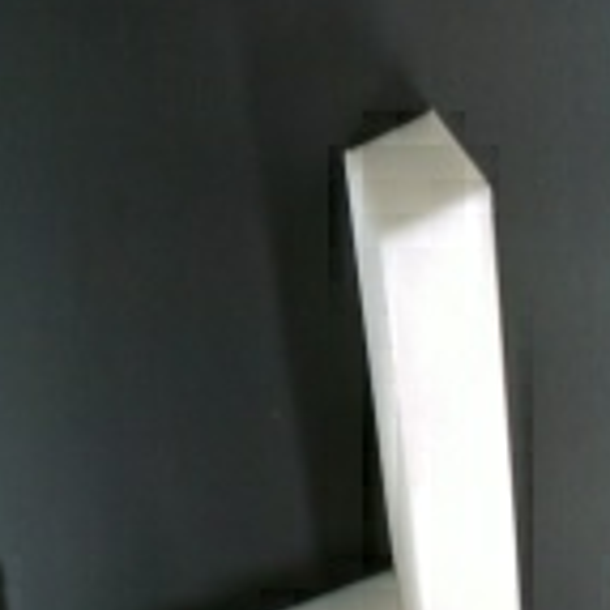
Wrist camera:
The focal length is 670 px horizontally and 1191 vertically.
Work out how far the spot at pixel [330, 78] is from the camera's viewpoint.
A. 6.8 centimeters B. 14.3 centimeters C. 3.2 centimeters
B.
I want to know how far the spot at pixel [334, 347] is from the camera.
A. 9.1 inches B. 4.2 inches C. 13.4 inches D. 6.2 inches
D.
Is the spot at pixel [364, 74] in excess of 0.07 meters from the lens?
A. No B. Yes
B.
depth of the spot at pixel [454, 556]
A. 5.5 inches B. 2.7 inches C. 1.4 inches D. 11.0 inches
A.
